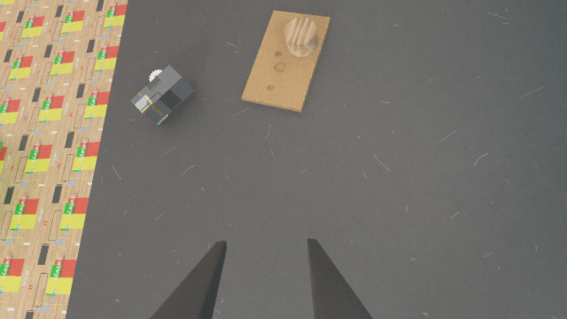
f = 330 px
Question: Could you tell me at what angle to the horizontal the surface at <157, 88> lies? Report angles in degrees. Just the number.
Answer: 0

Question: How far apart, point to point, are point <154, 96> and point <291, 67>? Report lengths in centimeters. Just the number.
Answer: 20.7

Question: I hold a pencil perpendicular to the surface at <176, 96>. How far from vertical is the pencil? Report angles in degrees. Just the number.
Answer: 90

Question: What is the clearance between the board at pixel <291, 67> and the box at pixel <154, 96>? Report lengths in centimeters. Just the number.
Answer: 8.5

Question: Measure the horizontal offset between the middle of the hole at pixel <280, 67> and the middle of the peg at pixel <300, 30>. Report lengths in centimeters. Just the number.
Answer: 5.2

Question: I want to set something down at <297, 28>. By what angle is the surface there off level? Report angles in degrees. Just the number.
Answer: 0

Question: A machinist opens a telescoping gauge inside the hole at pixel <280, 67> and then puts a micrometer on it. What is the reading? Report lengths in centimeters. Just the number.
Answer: 1.9

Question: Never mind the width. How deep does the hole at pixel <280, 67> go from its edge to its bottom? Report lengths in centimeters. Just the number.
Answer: 0.4

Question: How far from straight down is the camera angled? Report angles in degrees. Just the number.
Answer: 21

